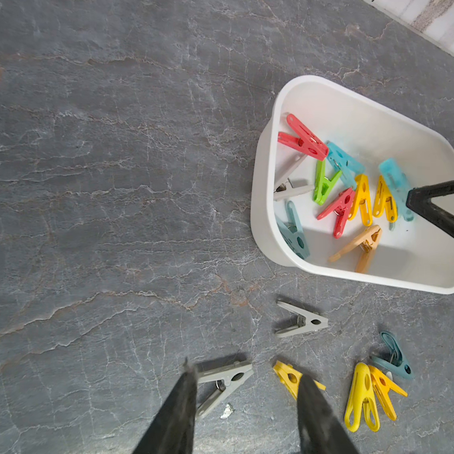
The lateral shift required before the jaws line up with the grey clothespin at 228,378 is 1.3 centimeters left.
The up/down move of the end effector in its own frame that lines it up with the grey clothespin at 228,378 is 11.1 centimeters down.
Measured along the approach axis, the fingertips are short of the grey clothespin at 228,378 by 8.3 centimeters.
